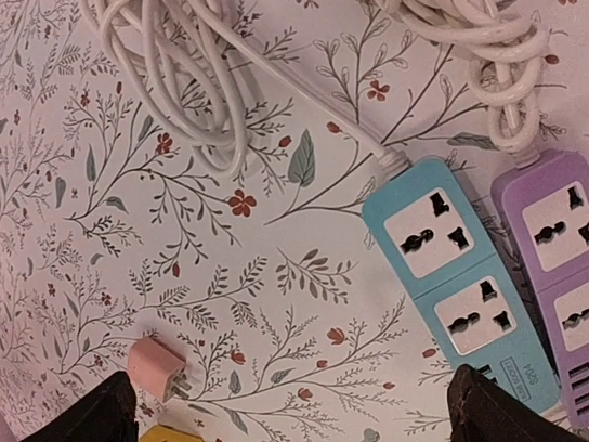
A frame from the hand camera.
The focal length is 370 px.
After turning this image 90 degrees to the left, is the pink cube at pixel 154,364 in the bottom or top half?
bottom
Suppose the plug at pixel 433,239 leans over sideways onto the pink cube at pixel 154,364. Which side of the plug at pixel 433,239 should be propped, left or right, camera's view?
left
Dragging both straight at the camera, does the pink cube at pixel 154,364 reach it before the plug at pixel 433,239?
no
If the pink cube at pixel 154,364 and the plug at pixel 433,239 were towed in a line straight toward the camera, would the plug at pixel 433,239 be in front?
yes
